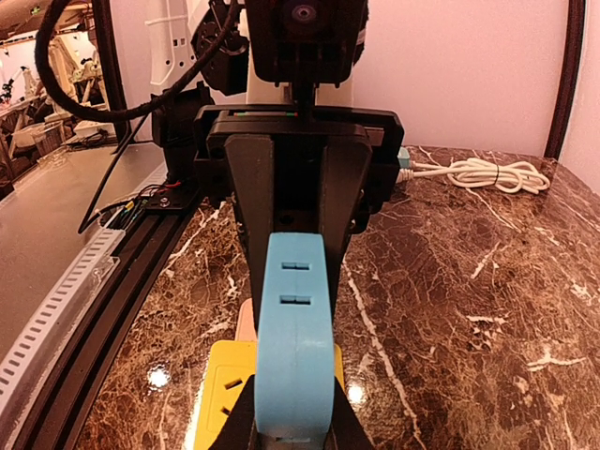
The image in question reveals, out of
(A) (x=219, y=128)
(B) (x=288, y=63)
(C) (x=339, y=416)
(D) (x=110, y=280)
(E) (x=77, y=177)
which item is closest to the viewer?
(C) (x=339, y=416)

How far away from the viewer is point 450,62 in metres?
0.53

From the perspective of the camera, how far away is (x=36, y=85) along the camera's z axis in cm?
235.9

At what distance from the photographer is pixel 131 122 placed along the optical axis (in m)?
0.66

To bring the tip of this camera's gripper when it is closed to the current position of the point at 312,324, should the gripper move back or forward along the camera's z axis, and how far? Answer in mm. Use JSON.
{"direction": "back", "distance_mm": 25}

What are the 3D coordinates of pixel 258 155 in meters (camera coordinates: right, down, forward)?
(-0.013, -0.028, 0.126)

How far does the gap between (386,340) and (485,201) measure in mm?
292

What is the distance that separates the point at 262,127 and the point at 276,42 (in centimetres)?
4.5

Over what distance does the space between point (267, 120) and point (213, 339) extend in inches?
7.28

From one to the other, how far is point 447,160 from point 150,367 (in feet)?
1.79

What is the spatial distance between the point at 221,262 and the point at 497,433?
29.2 centimetres

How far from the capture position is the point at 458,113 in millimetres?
587

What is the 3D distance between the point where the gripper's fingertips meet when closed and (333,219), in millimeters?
61

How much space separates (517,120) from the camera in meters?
0.57

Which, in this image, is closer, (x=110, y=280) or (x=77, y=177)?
(x=110, y=280)

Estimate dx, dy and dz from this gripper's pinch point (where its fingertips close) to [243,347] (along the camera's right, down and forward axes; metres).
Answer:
(-0.021, 0.001, 0.039)

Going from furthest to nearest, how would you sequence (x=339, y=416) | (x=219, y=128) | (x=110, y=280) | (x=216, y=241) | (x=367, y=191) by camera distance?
1. (x=216, y=241)
2. (x=110, y=280)
3. (x=367, y=191)
4. (x=219, y=128)
5. (x=339, y=416)

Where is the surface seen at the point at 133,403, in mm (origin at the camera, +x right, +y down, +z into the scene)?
(-117, 132, 195)

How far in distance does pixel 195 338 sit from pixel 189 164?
28.2 cm

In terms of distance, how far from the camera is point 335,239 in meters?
0.12

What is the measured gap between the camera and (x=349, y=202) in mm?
120

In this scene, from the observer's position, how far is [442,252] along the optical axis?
32.0 centimetres

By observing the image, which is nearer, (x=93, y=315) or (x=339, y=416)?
(x=339, y=416)

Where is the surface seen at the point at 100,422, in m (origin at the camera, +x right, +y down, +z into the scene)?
(-0.141, 0.145, 0.178)

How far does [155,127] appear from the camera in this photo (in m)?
0.41

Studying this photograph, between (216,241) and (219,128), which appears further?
(216,241)

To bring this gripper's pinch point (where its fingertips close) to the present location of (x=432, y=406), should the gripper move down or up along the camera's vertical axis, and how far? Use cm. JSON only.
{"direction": "down", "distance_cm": 7.4}
